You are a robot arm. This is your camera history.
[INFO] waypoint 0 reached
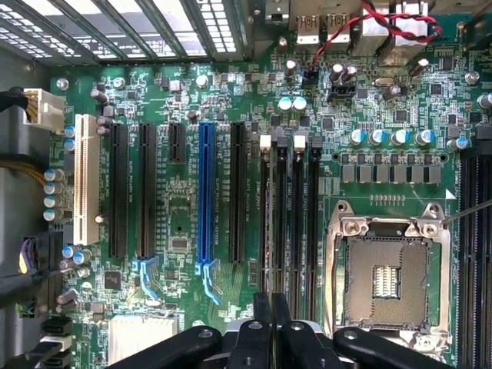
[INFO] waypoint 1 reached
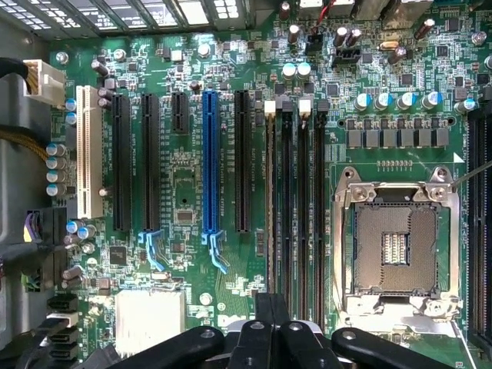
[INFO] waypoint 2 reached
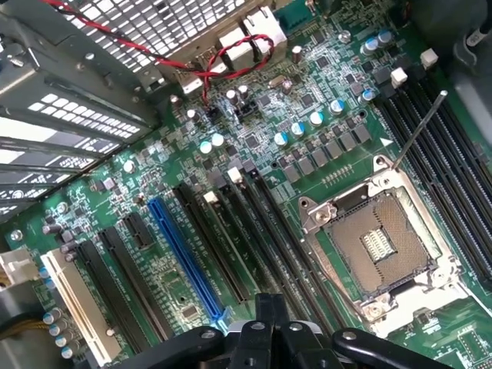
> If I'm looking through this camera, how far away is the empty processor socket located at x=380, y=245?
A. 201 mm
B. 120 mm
A
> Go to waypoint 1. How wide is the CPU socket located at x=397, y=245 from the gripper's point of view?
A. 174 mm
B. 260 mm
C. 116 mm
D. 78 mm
D
